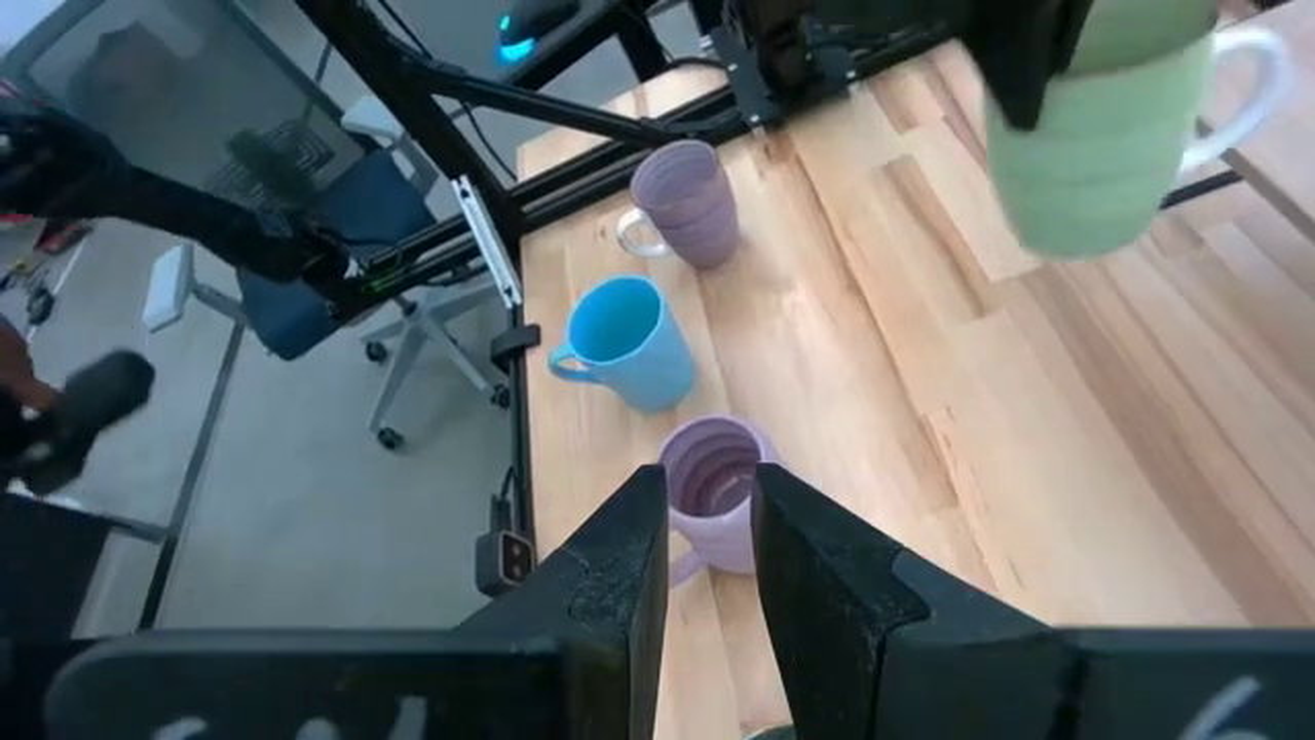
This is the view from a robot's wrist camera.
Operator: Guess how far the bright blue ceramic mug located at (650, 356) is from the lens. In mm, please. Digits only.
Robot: 535
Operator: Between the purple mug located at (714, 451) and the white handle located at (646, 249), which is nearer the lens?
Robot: purple mug
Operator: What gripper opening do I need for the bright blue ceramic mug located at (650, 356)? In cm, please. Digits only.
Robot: 11.4
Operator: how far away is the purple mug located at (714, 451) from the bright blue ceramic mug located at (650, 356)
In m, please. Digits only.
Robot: 0.100
